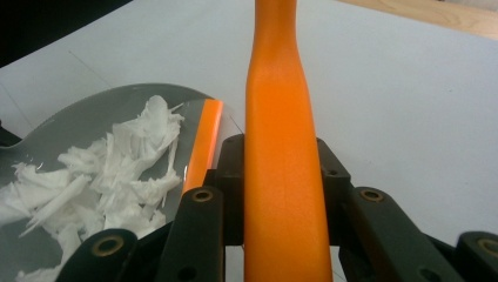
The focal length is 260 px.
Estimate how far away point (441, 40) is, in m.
0.282
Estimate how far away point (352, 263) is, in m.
0.069
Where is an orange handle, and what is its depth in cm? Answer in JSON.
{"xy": [285, 237], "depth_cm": 6.7}
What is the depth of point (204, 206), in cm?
6.8
